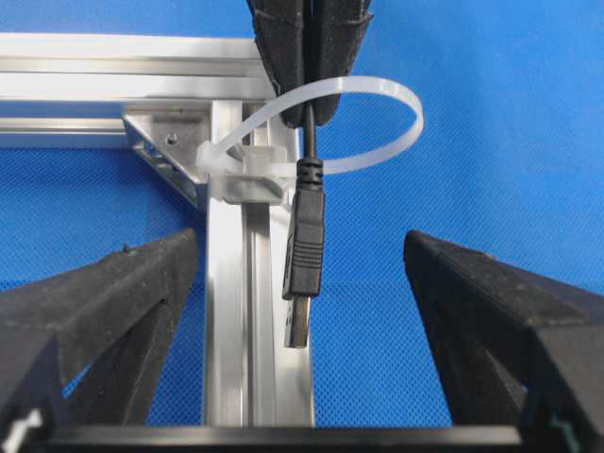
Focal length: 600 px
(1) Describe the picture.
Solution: A black gripper holds a thin tool with a dark sleeve and a metal tip beside a silver metal frame, which has a white plastic strip looped around it, against a blue background.
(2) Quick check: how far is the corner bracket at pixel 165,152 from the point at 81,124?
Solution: Around 1.6 inches.
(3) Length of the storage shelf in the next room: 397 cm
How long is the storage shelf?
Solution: The storage shelf is 397 cm long.
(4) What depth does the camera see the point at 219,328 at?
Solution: Around 6.5 inches.
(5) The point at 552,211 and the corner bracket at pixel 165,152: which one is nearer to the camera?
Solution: The corner bracket at pixel 165,152.
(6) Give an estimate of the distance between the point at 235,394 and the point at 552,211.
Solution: Around 5.7 inches.
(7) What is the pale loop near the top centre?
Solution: A white plastic cable tie
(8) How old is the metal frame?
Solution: I can't tell the frame's age from a photo.
